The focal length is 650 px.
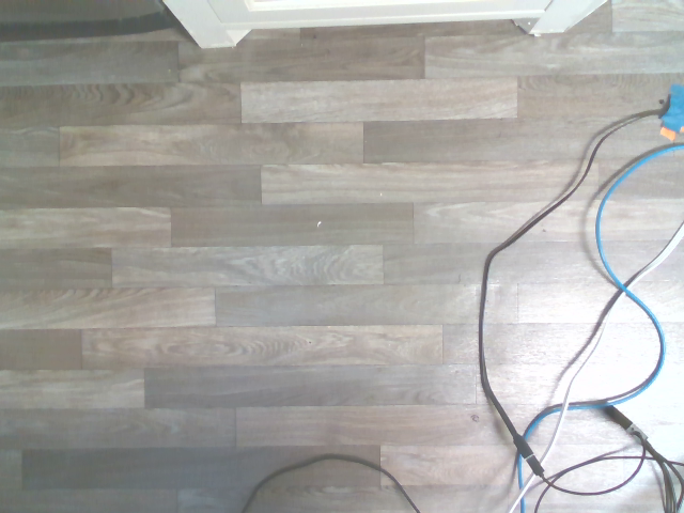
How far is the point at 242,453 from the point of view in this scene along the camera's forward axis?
108.3 centimetres

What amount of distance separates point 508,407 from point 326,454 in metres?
0.310

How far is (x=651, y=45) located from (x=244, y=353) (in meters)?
0.820

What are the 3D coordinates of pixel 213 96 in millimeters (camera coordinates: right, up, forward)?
(-212, 252, 1055)

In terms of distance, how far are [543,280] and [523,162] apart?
194mm

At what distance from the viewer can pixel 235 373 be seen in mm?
1076

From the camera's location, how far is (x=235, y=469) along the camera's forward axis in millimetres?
1085

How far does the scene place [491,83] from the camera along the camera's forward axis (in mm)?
1045

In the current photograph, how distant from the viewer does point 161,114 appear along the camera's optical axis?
3.471ft

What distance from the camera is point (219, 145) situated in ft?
3.473

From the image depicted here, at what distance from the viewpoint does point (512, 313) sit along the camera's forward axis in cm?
106.2

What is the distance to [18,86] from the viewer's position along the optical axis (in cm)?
106.2

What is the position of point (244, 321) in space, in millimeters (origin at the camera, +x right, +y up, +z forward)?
(-165, -114, 1071)

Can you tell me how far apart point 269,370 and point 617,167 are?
652 millimetres

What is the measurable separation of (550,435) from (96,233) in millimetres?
815

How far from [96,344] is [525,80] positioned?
819mm

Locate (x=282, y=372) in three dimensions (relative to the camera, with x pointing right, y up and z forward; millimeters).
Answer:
(-101, -200, 1075)

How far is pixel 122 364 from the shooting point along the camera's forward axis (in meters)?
1.079
